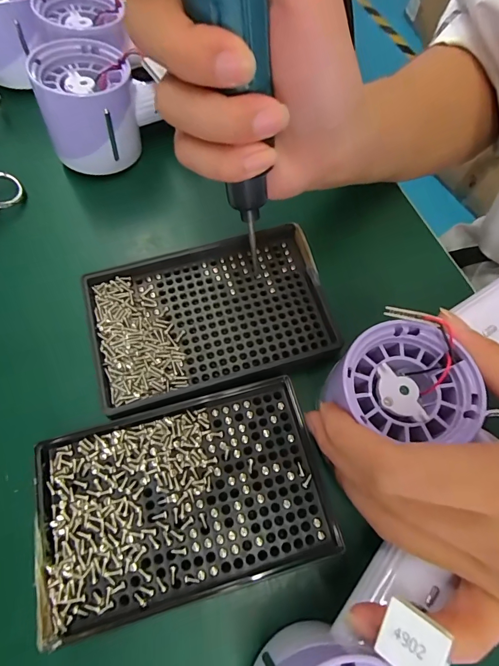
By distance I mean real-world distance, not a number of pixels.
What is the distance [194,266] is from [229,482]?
0.133 m

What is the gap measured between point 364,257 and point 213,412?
16.2 cm

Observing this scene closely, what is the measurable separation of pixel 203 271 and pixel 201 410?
0.295ft

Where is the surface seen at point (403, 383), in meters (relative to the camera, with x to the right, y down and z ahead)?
(0.074, 0.024, 0.179)

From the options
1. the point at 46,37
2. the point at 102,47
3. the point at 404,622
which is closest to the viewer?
the point at 404,622

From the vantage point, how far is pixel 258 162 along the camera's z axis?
0.540ft

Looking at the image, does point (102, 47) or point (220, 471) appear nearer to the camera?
point (220, 471)

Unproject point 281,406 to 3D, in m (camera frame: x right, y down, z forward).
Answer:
(0.018, 0.041, 0.207)

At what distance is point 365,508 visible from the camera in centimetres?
16.7

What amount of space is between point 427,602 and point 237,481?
3.73 inches

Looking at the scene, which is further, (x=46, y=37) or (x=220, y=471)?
(x=46, y=37)

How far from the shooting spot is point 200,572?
176mm

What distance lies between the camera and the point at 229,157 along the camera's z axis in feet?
0.530

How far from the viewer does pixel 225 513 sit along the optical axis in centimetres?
18.5

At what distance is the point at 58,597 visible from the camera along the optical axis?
168 mm

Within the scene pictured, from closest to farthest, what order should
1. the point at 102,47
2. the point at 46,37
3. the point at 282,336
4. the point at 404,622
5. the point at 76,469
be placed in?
the point at 404,622 → the point at 76,469 → the point at 282,336 → the point at 102,47 → the point at 46,37

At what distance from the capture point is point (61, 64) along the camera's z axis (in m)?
0.254

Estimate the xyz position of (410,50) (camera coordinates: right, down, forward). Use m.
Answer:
(0.685, -1.200, 1.577)

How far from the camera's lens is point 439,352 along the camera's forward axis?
0.181 m

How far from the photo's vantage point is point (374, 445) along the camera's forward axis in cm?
14.7

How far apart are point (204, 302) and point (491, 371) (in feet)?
0.513

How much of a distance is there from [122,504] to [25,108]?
33.8 cm

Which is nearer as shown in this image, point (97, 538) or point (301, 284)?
point (97, 538)
